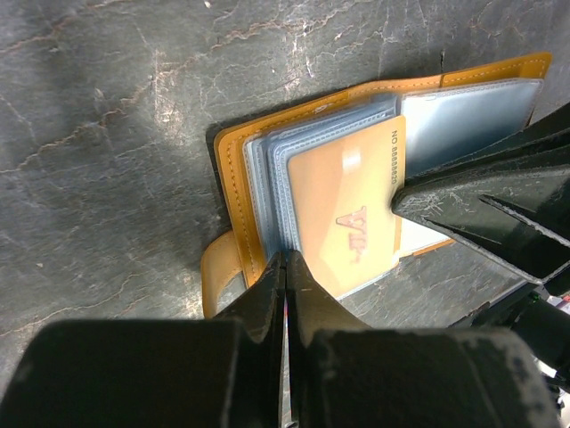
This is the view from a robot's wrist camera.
Along the gripper's forward direction, how far do the fingertips have left to the tan plastic card near column 342, row 209? -> about 15 millimetres
Is the tan plastic card near column 342, row 209 on the left or right of the gripper as seen in the photo? -> right
